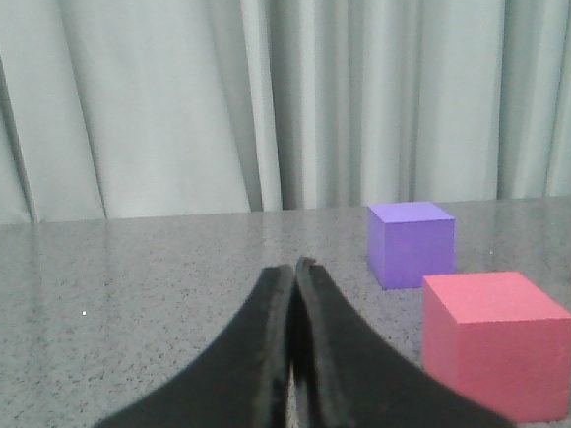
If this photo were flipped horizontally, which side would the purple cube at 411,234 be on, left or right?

Left.

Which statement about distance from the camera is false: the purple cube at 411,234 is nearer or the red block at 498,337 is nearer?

The purple cube is nearer.

